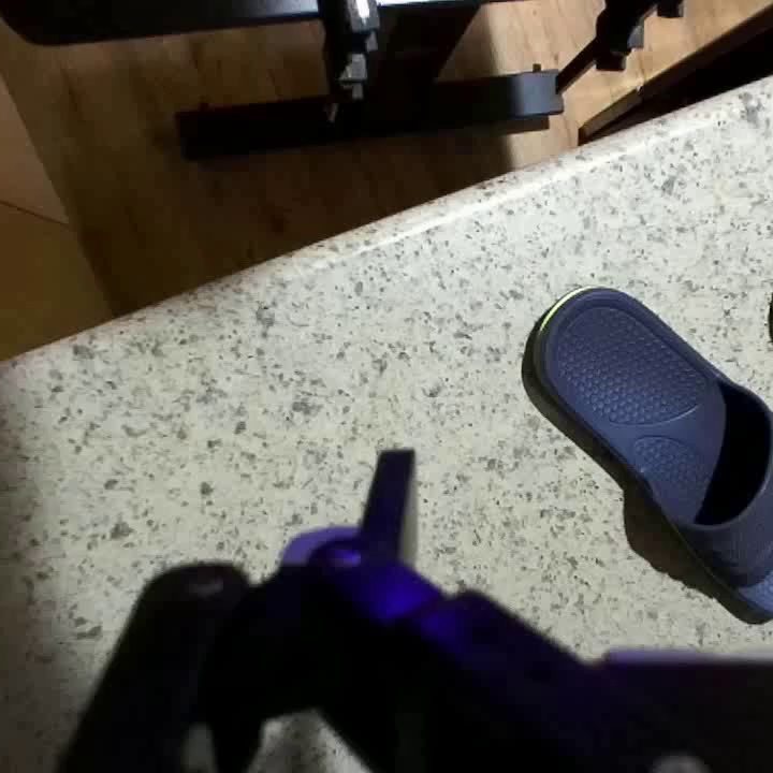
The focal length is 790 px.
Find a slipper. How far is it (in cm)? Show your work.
Pixel: (723, 465)
Opposite edges: (646, 488), (749, 392)
Size in the image = √((749 − 646)² + (488 − 392)²) = 141 px
True size ≈ 9.2 cm
Distance from the camera = focal length × true size ÷ size in the image = 790 × 9.2 ÷ 141 = 51.5 cm
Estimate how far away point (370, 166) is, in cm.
125.1
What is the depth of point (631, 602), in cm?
55.5
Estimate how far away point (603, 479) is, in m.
0.535
